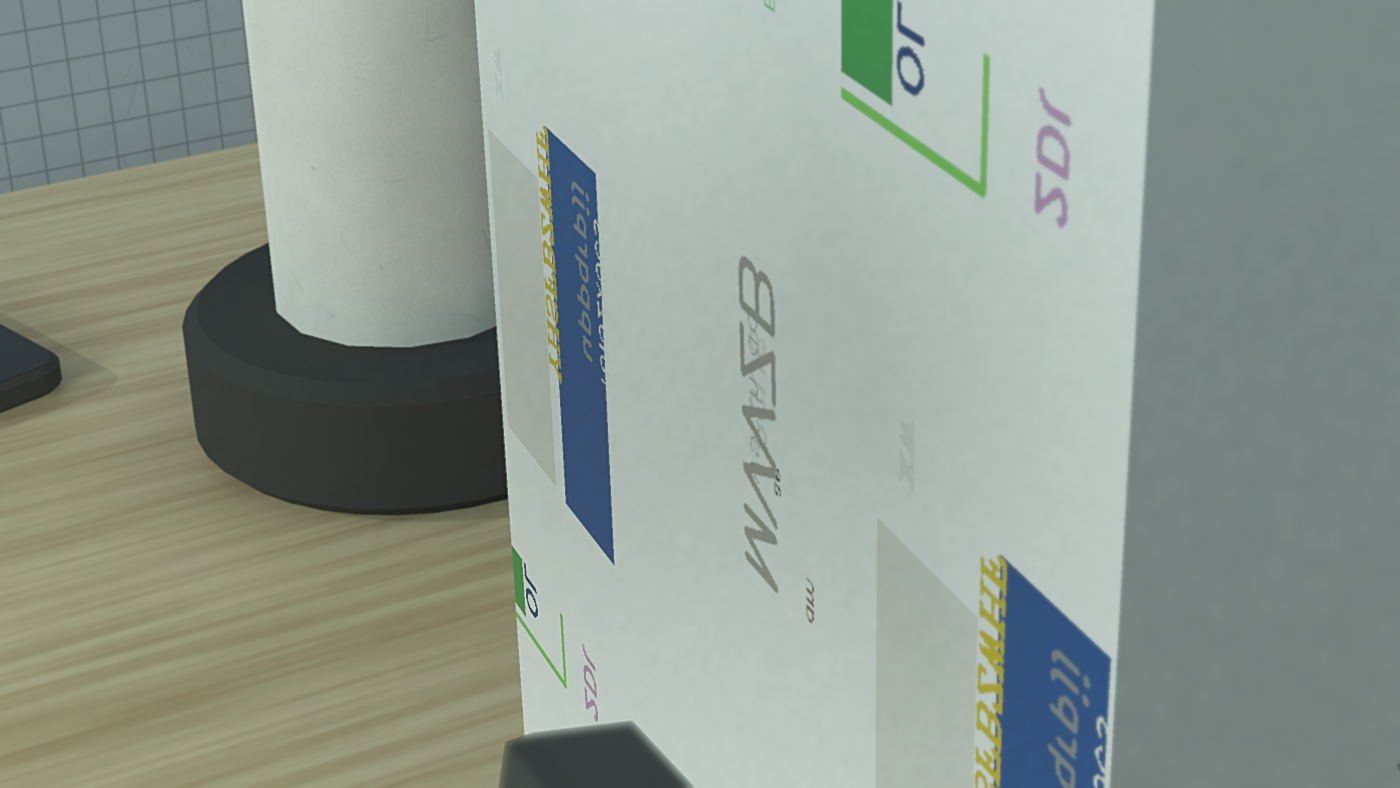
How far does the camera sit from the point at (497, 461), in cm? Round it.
60 cm
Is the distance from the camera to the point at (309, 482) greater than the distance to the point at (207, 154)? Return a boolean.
False
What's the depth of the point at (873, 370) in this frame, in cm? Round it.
27 cm
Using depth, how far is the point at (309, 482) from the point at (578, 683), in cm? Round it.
20 cm
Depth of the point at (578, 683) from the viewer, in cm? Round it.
41 cm
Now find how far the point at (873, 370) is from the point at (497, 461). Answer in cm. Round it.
33 cm
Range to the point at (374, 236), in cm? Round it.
59 cm
